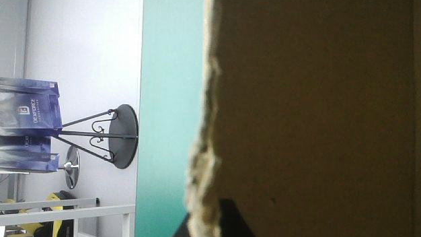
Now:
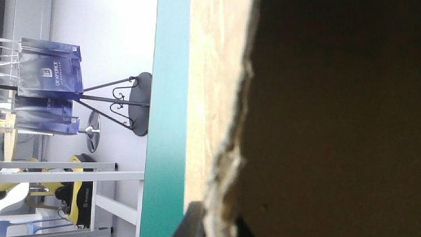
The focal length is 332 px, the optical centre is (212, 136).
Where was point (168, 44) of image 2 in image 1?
[157, 81]
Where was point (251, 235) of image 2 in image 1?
on the gripper
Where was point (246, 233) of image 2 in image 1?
on the gripper
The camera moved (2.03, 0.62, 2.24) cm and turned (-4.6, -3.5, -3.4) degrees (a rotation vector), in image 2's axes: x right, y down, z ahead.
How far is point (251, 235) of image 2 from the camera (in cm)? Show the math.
Same point in image 1: it moves with the camera, so can't triangulate
Depth by eye ≈ 9.1 cm
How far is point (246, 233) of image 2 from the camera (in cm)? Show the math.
Same point in image 1: it moves with the camera, so can't triangulate
Depth by eye ≈ 9.2 cm
